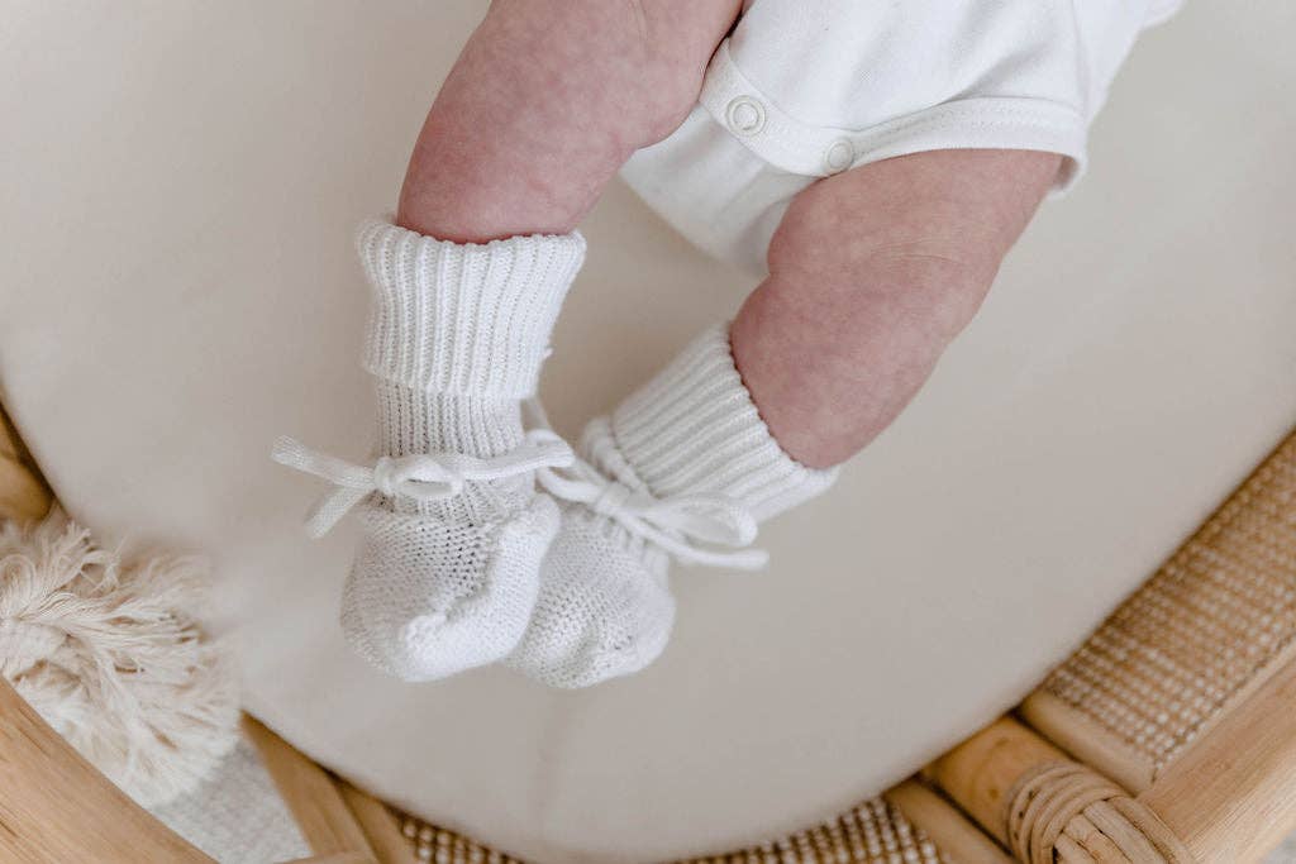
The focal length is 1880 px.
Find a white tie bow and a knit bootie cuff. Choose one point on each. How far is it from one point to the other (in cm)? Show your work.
White tie bow: pixel (414, 473), depth ~ 46.6 cm
Knit bootie cuff: pixel (463, 308), depth ~ 46.4 cm
Difference in the image plane ~ 4.3 cm
Depth difference = 46.6 - 46.4 = 0.2 cm
Total distance = sqrt(difference in the image plane**2 + depth difference**2) = sqrt(4.3**2 + 0.2**2) = 4.3 cm
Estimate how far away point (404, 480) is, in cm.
47.0
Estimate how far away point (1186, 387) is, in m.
0.586
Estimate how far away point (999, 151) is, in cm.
47.9
